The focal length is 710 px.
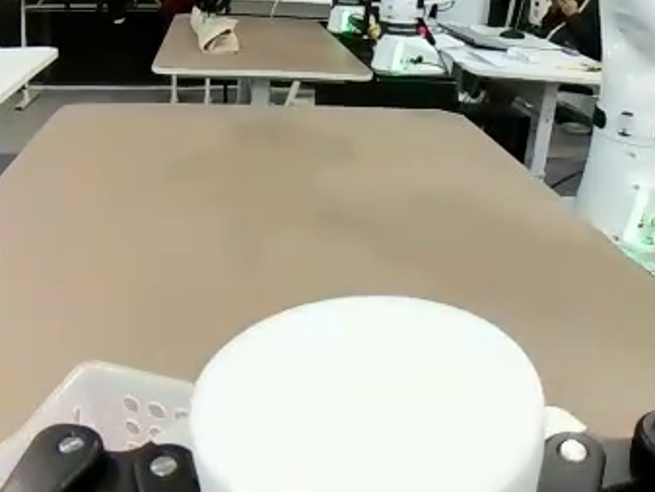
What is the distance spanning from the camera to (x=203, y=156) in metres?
0.776

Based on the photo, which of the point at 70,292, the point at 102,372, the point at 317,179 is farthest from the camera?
the point at 317,179

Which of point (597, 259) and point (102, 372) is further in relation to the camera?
point (597, 259)

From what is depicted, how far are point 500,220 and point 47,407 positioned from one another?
48.9cm

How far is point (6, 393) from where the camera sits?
1.206 feet

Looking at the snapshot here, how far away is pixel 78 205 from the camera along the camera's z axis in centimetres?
62.3

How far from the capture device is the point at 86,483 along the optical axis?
0.100 metres

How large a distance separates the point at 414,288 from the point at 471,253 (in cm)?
8.5

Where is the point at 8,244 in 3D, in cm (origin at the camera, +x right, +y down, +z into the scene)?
(-26.2, 0.3, 54.0)

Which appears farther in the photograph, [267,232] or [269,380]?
[267,232]

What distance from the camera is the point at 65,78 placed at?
4622mm

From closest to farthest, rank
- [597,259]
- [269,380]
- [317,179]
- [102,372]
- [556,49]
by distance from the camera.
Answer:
[269,380] < [102,372] < [597,259] < [317,179] < [556,49]

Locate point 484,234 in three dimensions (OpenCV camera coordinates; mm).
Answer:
(142, -9, 625)

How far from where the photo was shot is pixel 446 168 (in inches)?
31.07

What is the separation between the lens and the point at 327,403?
3.80 inches

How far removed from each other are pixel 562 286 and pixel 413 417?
0.473 meters

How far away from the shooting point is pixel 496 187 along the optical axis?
0.745m

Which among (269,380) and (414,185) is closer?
(269,380)

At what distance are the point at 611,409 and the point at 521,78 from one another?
1718 mm

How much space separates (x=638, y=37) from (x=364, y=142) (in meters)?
0.392

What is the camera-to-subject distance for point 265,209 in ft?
2.118

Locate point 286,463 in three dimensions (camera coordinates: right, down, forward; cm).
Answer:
(-0.5, 2.8, 8.8)

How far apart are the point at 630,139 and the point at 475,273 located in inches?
17.97
